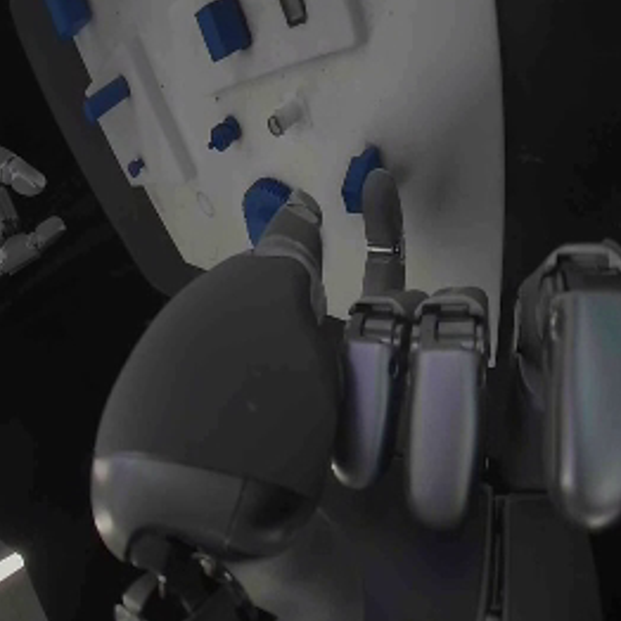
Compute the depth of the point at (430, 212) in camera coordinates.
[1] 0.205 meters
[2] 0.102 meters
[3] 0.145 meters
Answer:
3
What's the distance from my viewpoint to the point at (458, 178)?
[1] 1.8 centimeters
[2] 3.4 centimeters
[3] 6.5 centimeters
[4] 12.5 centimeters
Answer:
4
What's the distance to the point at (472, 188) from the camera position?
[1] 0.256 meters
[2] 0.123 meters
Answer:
2
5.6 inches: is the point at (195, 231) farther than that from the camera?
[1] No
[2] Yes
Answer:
2
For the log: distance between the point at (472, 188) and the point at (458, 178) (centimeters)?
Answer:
0.7 centimeters
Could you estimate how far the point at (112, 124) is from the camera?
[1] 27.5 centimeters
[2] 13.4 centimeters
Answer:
1
